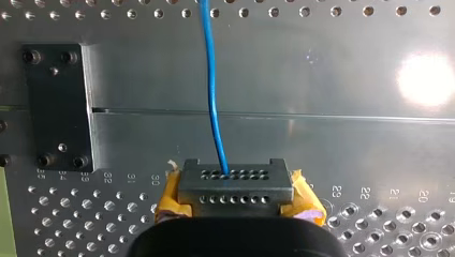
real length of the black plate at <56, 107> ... 0.10 meters
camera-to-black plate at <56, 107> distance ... 0.25 meters
